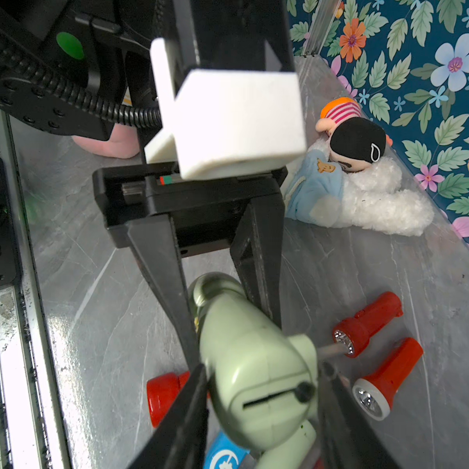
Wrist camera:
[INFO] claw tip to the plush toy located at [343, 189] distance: 35.2 cm
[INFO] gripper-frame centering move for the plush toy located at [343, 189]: right by 13.1 cm / down by 4.3 cm
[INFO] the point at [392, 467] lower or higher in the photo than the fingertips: lower
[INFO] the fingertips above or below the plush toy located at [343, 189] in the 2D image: below
